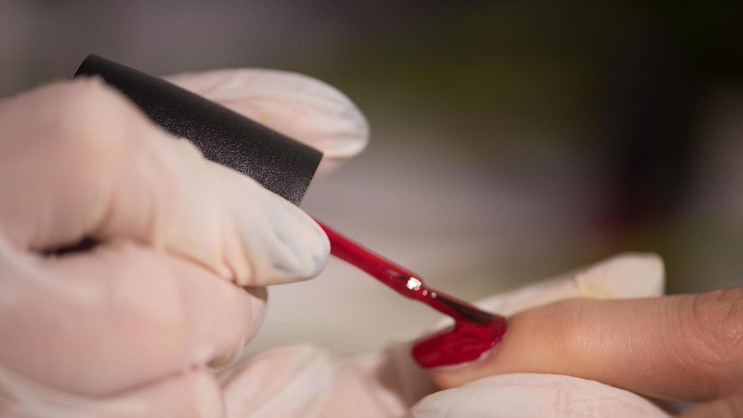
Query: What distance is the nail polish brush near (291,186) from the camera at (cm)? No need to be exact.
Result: Close to 9 cm.
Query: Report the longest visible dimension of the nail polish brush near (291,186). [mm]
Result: Maybe 60 mm.
